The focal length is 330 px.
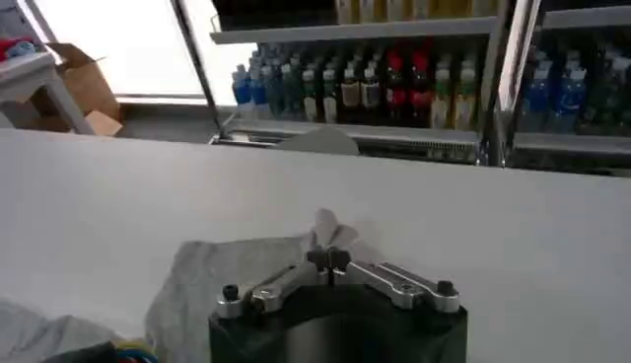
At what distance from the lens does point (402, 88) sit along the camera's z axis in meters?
1.01

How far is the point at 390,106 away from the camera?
1057mm

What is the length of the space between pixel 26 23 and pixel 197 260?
3057 millimetres

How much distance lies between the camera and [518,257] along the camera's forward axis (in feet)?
0.70

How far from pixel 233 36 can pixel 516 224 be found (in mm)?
1112

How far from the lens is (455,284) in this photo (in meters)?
0.21

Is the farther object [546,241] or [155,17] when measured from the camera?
[155,17]

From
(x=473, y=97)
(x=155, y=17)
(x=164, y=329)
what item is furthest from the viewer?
(x=155, y=17)

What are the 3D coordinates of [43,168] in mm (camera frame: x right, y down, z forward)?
(-349, -25, 410)

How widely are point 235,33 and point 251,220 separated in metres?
1.00

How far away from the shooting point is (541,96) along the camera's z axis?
89.5cm

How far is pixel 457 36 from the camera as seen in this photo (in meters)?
1.04

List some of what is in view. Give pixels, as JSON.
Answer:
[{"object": "sleeve", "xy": [227, 281]}]

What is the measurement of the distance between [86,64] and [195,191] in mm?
2444

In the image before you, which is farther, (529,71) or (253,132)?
(253,132)

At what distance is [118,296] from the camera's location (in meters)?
0.24

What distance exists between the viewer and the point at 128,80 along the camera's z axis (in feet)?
7.76

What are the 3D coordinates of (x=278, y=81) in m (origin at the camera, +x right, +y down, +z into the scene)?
(-0.144, -0.377, 1.157)
